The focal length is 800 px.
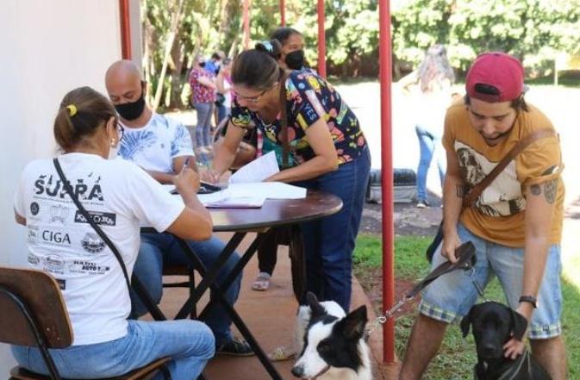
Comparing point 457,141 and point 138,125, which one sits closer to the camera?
point 457,141

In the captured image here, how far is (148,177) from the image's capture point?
2.74 m

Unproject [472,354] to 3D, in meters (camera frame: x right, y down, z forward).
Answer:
(1.09, 0.98, 4.80)

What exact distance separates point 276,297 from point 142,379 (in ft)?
9.70

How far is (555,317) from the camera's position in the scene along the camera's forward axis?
3348 mm

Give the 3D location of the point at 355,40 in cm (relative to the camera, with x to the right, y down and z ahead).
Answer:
(304, -696, 3734)

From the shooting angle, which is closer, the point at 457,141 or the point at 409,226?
the point at 457,141

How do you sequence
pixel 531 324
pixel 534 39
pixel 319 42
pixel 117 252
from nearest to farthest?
pixel 117 252, pixel 531 324, pixel 319 42, pixel 534 39

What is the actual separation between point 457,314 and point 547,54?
114 feet

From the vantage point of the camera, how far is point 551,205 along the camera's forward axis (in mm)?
3139

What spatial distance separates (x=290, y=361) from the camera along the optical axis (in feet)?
15.0

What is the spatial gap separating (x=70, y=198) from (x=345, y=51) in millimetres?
36213

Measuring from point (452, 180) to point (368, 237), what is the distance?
4.49 meters

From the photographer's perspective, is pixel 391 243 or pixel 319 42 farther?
pixel 319 42

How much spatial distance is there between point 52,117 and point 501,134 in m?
2.28

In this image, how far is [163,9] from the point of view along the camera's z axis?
26422 mm

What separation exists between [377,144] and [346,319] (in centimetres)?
1280

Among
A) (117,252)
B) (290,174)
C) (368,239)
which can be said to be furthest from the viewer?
(368,239)

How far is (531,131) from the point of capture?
3.14m

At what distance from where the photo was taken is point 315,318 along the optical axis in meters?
3.45

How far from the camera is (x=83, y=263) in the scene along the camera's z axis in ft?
8.82

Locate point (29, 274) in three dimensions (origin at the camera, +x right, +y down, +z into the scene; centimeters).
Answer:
(-81, 26, 249)

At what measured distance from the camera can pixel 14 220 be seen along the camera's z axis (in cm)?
372
